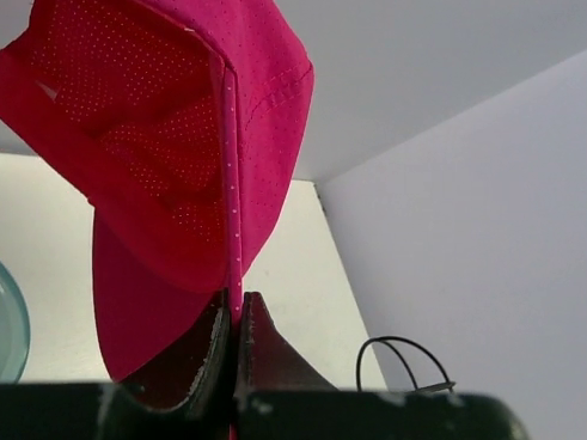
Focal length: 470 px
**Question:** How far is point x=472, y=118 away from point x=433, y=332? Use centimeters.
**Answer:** Close to 41.2 cm.

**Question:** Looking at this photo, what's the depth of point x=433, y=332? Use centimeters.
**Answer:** I'd say 93.8 cm.

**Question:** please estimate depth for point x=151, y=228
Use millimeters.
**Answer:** That's 193 mm.

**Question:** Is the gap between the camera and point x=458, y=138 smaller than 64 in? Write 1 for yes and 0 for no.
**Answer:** 1

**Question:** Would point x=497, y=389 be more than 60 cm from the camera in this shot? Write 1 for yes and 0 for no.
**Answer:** 1

